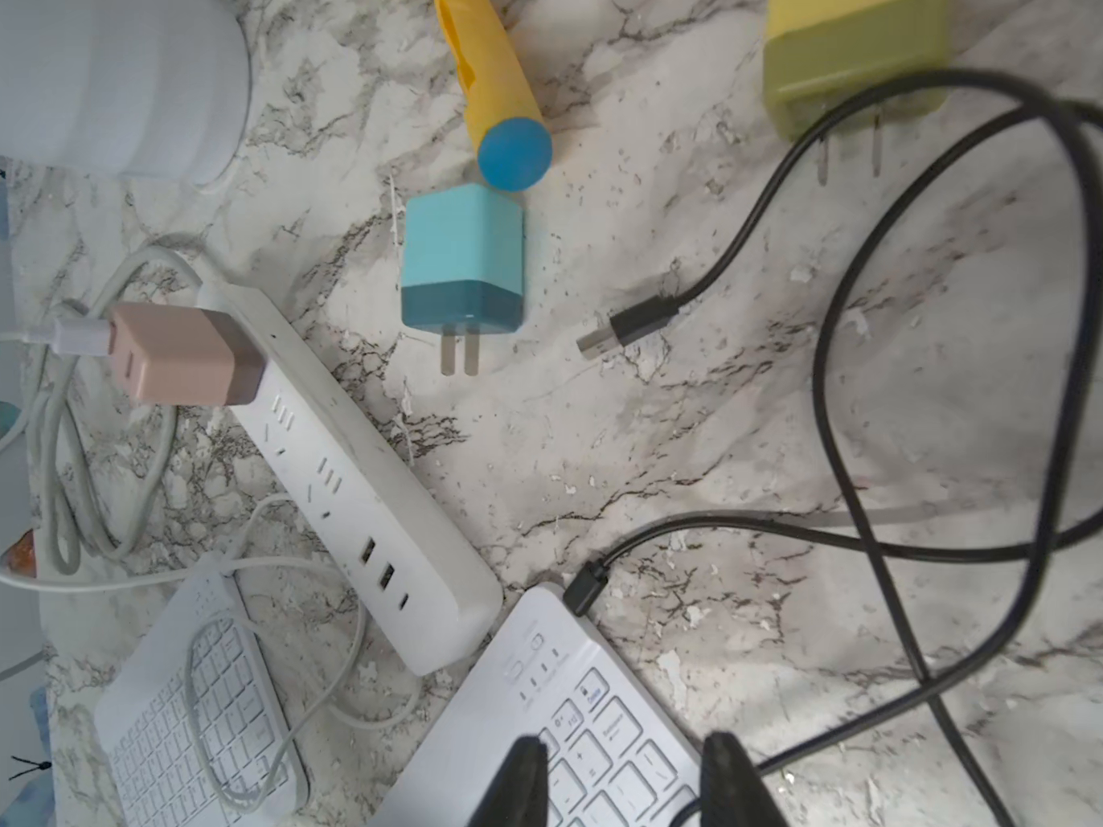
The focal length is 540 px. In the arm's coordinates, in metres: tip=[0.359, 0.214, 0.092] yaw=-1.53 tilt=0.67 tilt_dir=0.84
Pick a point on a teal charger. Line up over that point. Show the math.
Teal charger: at (463, 247)
Going straight down, the gripper lands at: (747, 631)
Offset right in the image ≈ -0.091 m
Offset up in the image ≈ 0.118 m
Image right, in the arm's axes = (cos(yaw), sin(yaw)) = (cos(-1.53), sin(-1.53)) = (0.041, -0.999)
Image up, in the arm's axes = (-sin(yaw), cos(yaw)) = (0.999, 0.041)
Move = offset right × image right + offset up × image up = -0.091 × (0.041, -0.999) + 0.118 × (0.999, 0.041) = (0.114, 0.096) m
Goal = tip + move = (0.359, 0.214) + (0.114, 0.096) = (0.473, 0.310) m
Distance to move = √(0.114² + 0.096²) = 0.149 m
Lined up before the move (within 0.02 m)? 0.149 ≥ 0.02, so no
